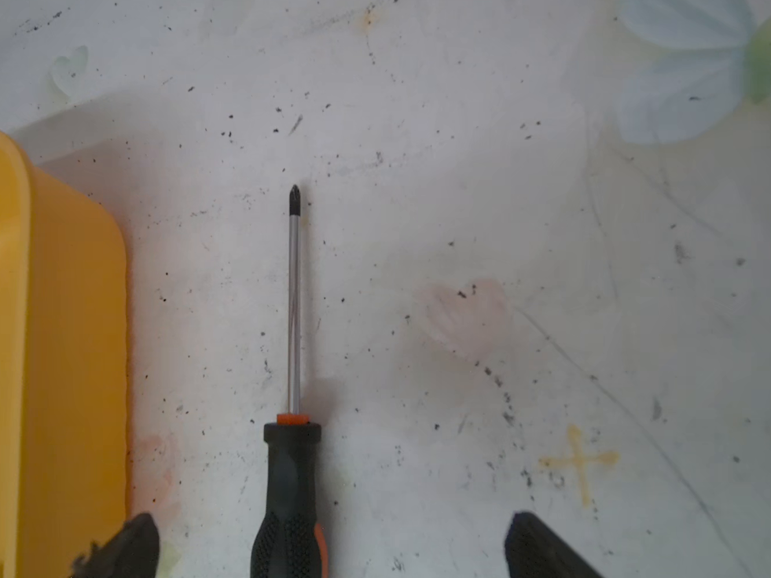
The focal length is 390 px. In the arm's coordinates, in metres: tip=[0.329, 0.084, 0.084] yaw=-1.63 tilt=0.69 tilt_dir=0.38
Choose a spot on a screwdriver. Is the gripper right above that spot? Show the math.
Screwdriver: pixel (287, 551)
Where the gripper would land: (396, 456)
Offset right in the image ≈ -0.036 m
Offset up in the image ≈ -0.029 m
Image right, in the arm's axes = (cos(yaw), sin(yaw)) = (cos(-1.63), sin(-1.63)) = (-0.059, -0.998)
Image up, in the arm's axes = (-sin(yaw), cos(yaw)) = (0.998, -0.059)
Move = offset right * image right + offset up * image up = -0.036 * (-0.059, -0.998) + (-0.029) * (0.998, -0.059) = (-0.027, 0.038) m
New position = tip + move = (0.329, 0.084) + (-0.027, 0.038) = (0.302, 0.122) m
Distance to move = sqrt((-0.027)^2 + 0.038^2) = 0.047 m
Lined up (within 0.02 m)? 0.047 >= 0.02, so no
